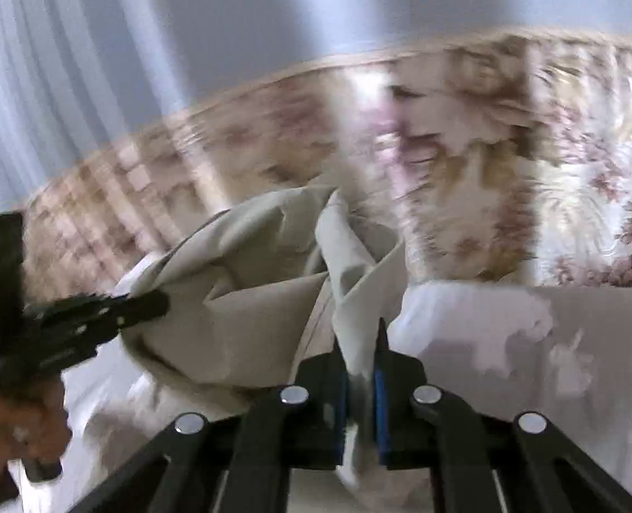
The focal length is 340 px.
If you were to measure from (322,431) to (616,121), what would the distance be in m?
0.35

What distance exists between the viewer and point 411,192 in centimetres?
36.7

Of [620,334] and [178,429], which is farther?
[620,334]

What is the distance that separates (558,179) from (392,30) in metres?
0.25

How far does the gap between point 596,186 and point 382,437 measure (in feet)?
1.18

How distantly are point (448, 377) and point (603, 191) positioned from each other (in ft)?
0.83

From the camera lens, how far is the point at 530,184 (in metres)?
0.36

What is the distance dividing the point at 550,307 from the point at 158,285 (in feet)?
1.11

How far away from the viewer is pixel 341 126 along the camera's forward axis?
42.4 cm

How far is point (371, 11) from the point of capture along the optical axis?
0.25m

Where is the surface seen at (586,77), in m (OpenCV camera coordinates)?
(0.250, -0.169, 0.211)

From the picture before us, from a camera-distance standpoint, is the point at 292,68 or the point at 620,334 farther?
the point at 292,68

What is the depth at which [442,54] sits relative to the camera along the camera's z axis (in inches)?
10.57

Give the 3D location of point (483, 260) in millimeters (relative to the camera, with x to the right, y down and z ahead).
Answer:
(227, 8, 425)

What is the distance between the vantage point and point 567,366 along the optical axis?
0.729ft

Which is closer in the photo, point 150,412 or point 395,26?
point 395,26

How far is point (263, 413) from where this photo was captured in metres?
0.07

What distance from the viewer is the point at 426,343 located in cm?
30.8

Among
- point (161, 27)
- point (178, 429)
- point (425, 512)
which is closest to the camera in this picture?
point (178, 429)

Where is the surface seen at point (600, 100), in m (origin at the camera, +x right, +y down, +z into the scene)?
(0.262, -0.146, 0.211)

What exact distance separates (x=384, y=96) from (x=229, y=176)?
229 millimetres

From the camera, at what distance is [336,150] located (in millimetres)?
453

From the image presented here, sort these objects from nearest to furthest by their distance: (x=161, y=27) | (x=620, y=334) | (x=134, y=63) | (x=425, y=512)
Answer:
1. (x=425, y=512)
2. (x=620, y=334)
3. (x=161, y=27)
4. (x=134, y=63)
